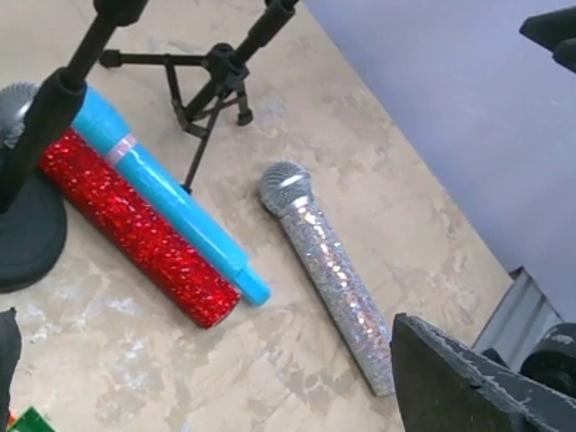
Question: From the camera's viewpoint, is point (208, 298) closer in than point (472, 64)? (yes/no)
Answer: yes

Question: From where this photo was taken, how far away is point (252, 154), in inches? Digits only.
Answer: 25.5

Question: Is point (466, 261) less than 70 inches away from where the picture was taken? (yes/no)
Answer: yes

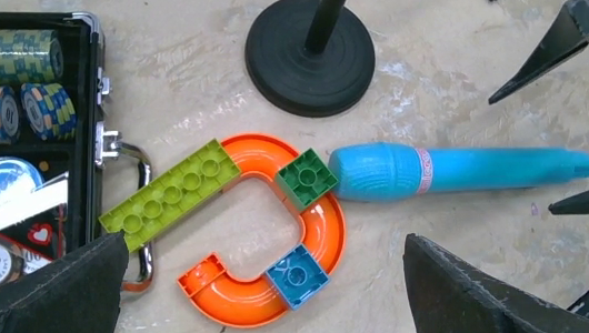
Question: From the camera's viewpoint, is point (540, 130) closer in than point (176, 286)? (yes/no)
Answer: no

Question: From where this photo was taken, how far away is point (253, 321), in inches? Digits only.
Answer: 12.8

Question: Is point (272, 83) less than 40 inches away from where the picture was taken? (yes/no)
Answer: yes

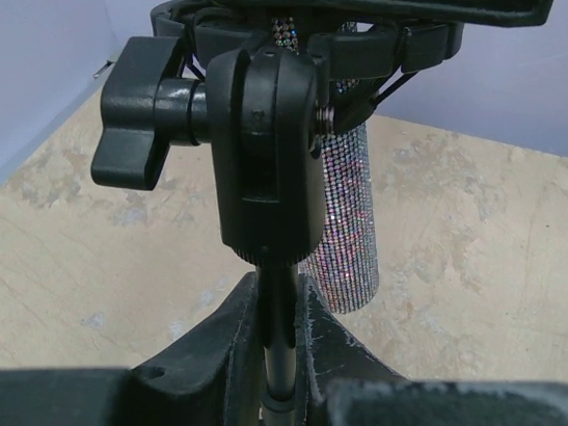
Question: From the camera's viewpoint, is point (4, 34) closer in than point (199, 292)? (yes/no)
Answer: no

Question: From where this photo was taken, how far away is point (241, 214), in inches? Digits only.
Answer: 3.8

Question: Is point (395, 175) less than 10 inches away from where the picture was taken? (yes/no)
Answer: no

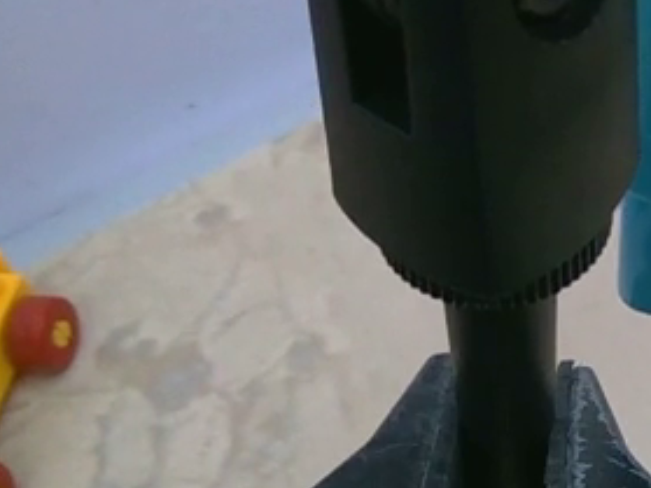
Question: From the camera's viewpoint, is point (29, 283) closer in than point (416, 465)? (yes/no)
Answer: no

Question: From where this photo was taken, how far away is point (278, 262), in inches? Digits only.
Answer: 15.9

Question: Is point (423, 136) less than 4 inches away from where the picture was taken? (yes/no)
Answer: yes

